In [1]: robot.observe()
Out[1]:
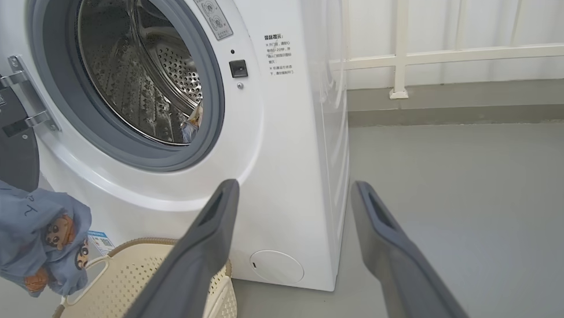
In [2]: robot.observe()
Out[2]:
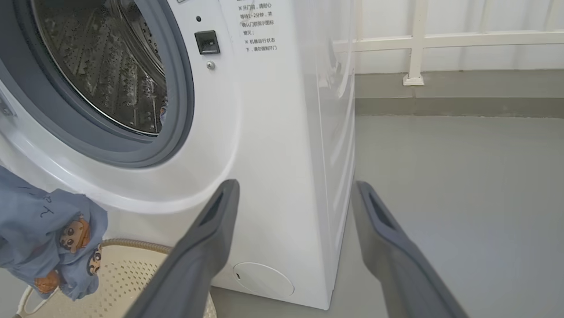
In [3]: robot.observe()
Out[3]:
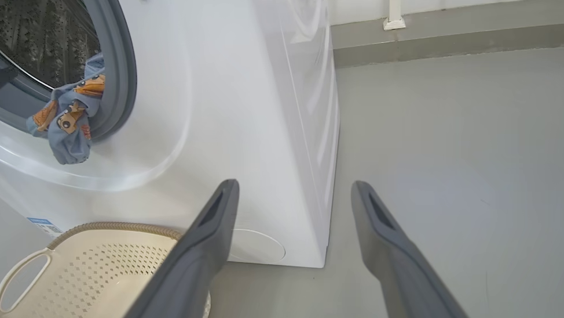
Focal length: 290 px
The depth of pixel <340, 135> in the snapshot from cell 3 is 0.704 m.
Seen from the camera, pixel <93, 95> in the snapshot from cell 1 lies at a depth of 0.536 m.
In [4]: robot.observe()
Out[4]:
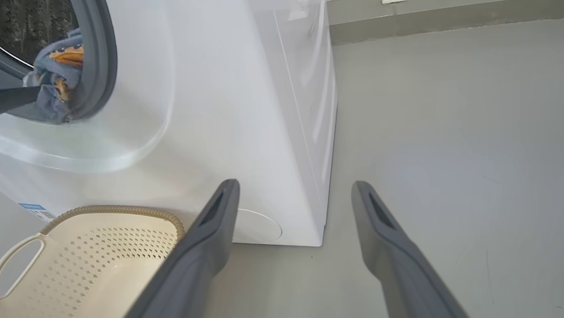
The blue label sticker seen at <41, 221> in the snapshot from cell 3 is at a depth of 0.539 m.
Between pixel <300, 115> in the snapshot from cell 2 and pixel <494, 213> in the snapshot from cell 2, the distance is 0.574 m.
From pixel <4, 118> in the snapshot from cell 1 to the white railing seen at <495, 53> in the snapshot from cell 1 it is 1.328 m.
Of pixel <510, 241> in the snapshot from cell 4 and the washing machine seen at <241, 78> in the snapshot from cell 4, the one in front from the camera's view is the washing machine seen at <241, 78> in the snapshot from cell 4.
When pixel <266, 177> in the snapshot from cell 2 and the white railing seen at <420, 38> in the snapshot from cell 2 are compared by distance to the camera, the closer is pixel <266, 177> in the snapshot from cell 2.
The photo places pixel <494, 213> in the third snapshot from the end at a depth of 0.597 m.
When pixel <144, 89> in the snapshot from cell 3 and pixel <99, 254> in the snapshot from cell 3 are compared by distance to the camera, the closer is pixel <144, 89> in the snapshot from cell 3.
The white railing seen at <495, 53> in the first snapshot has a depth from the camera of 0.931 m.
